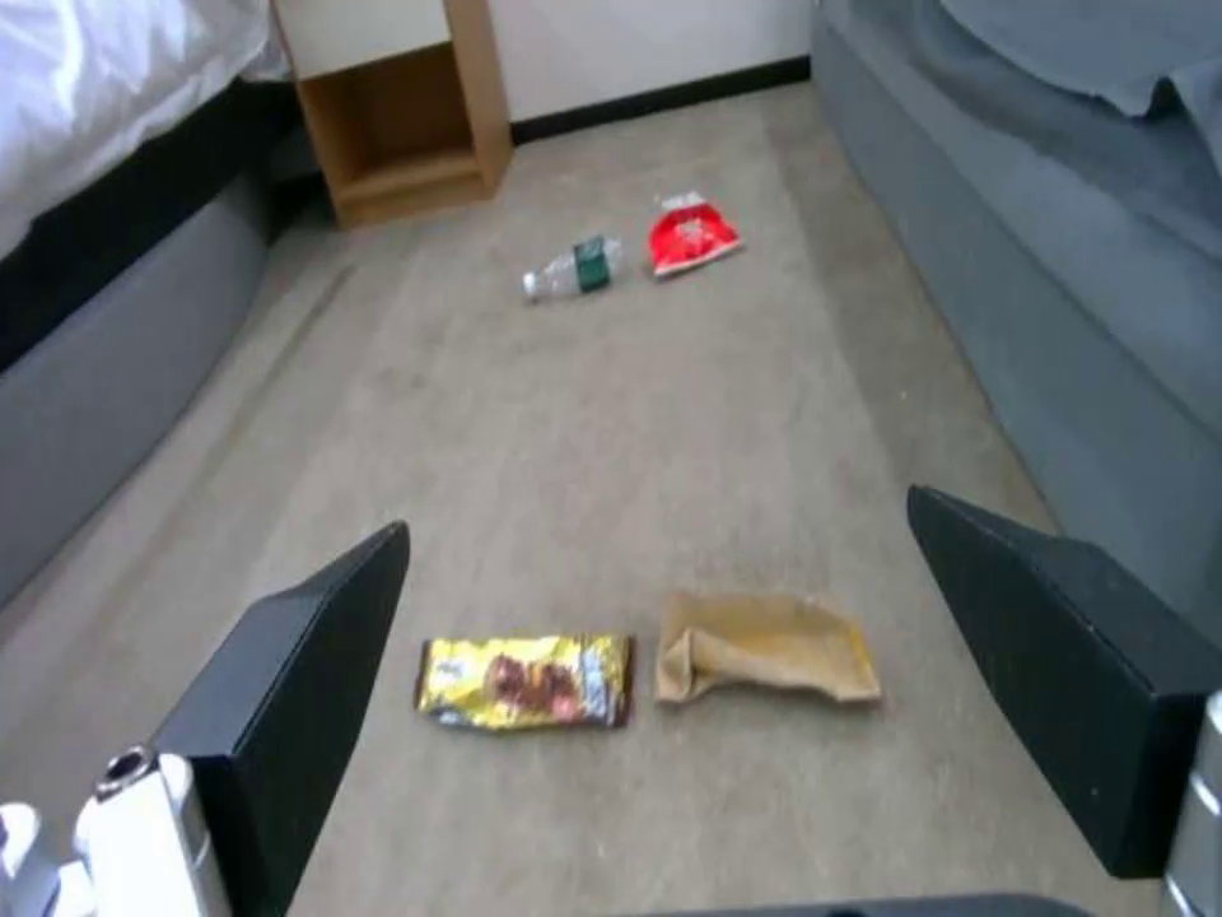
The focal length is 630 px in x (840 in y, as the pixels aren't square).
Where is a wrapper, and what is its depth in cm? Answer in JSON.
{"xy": [525, 679], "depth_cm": 57.2}
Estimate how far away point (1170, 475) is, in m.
0.411
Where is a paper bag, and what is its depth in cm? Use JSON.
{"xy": [764, 648], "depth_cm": 51.2}
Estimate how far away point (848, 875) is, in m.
0.430
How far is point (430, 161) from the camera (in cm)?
157.7
